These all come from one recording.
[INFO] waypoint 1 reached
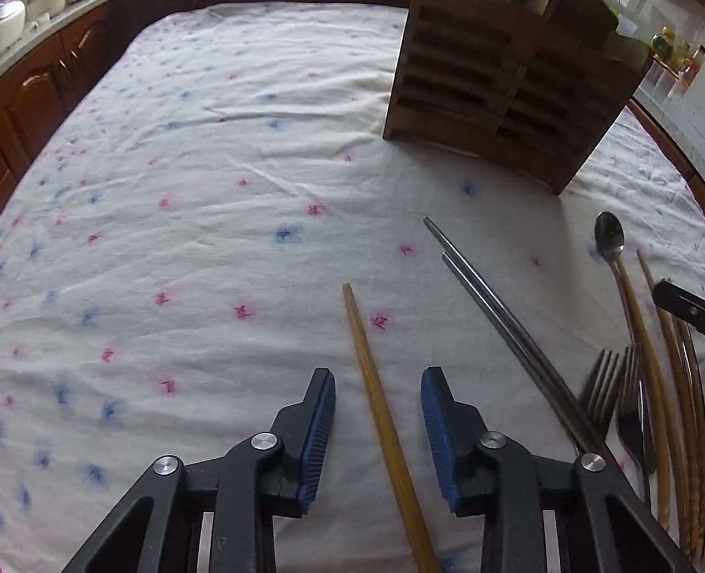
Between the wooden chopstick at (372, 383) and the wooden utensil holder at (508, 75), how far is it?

0.182 metres

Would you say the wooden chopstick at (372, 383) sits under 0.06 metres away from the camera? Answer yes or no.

No

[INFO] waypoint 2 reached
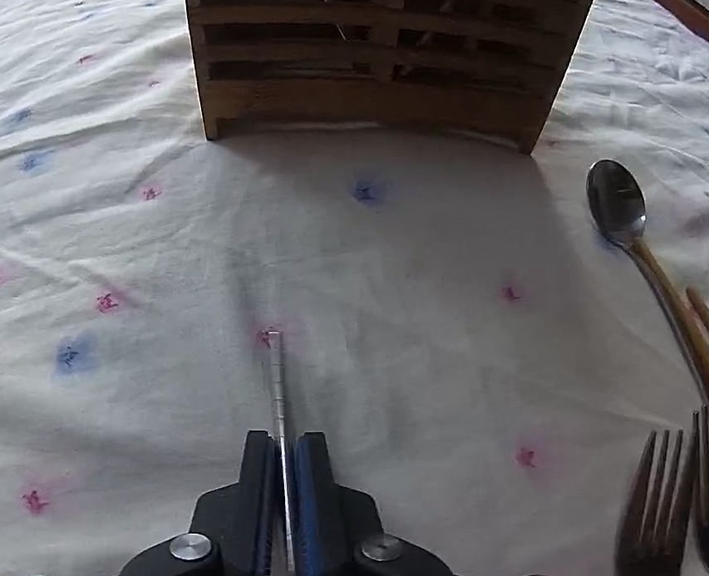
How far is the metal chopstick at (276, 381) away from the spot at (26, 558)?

0.083 metres

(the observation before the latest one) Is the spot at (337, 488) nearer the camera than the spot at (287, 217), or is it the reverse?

The spot at (337, 488)

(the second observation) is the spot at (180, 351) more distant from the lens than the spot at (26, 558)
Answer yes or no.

Yes

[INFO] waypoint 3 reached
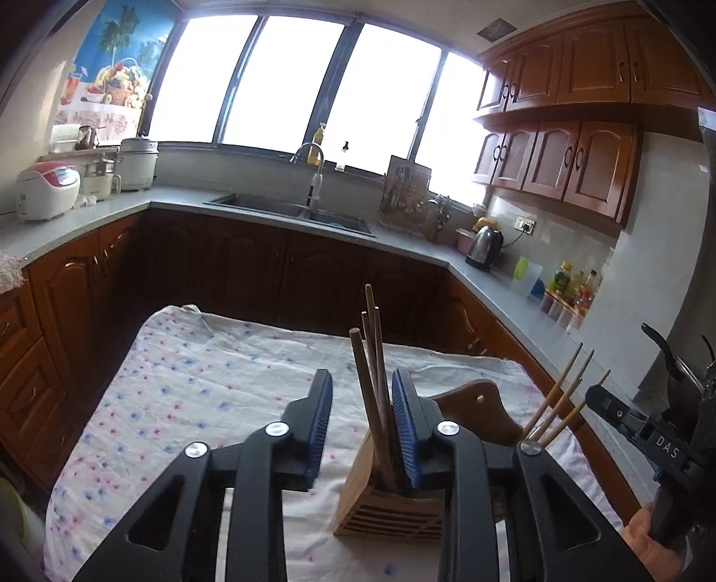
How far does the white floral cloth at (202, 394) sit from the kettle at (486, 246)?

1.328 metres

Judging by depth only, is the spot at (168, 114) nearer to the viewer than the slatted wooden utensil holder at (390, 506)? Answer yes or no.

No

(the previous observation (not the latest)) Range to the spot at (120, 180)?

0.171 metres

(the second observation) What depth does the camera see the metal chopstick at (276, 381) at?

0.134 metres

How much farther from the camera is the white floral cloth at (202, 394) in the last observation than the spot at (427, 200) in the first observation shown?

0.117 metres

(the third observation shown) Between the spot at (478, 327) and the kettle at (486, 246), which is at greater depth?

The kettle at (486, 246)

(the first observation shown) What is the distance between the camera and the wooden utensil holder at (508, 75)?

0.152 metres

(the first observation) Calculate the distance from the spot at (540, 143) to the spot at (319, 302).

0.177 metres

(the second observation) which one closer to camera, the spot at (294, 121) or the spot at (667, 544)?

The spot at (667, 544)

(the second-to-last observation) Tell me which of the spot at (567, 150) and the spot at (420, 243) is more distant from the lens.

The spot at (567, 150)

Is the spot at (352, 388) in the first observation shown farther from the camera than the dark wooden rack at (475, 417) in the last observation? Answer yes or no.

No

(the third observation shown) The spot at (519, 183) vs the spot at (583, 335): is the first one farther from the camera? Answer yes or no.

Yes

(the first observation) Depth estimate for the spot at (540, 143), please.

0.185 metres

